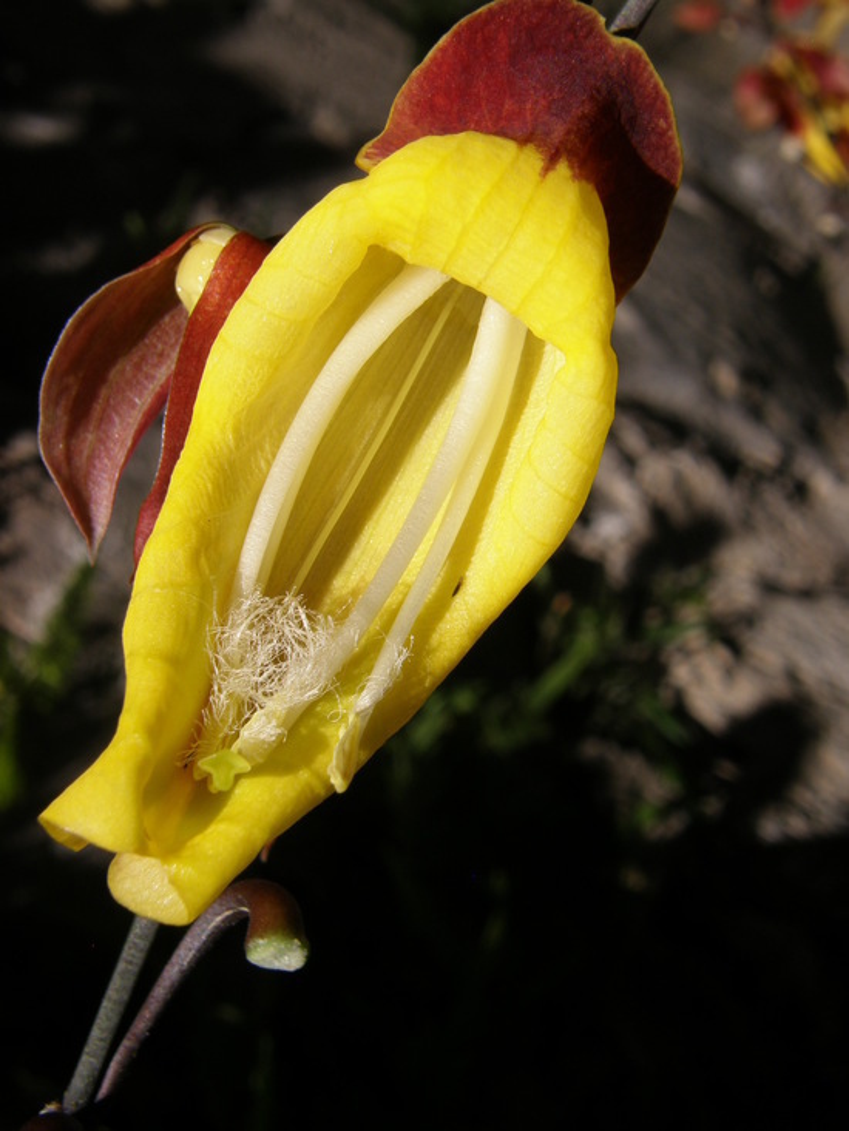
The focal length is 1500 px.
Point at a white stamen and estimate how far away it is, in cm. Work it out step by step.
Position in the image: (460, 485)
Endpoints: (335, 786), (511, 318)
Apparent size = √((511 − 335)² + (786 − 318)²) = 500 px
True size ≈ 2.7 cm
Distance = focal length × true size / apparent size = 1500 × 2.7 / 500 = 8.1 cm
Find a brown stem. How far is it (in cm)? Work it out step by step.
Position in the image: (260, 949)
Endpoints: (96, 1097), (289, 895)
Apparent size = √((289 − 96)² + (1097 − 895)²) = 279 px
True size ≈ 1.5 cm
Distance = focal length × true size / apparent size = 1500 × 1.5 / 279 = 8.1 cm
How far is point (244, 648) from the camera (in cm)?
8.0
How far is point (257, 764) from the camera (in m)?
0.080
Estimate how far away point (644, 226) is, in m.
0.082
